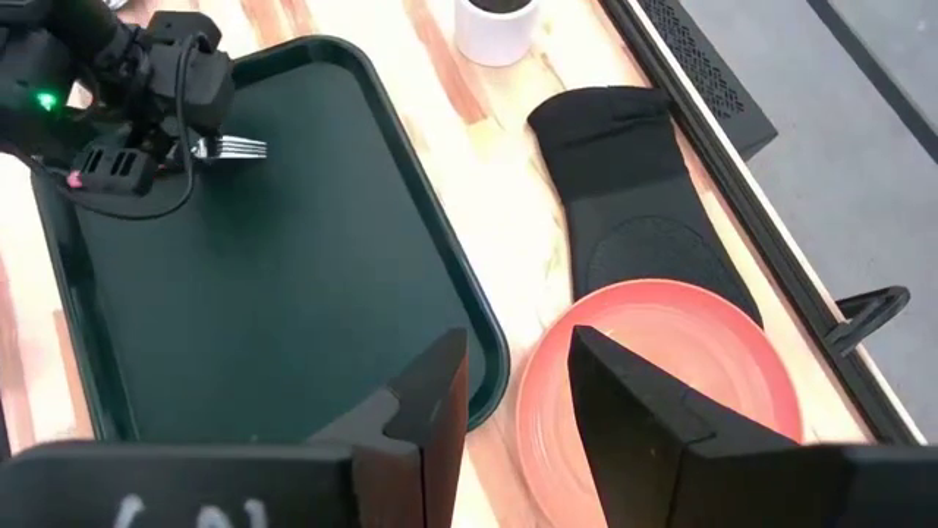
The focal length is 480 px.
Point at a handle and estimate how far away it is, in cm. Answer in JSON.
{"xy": [871, 308], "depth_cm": 45.9}
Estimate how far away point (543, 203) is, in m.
0.504
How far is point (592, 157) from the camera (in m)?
0.501
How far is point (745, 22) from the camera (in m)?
1.524
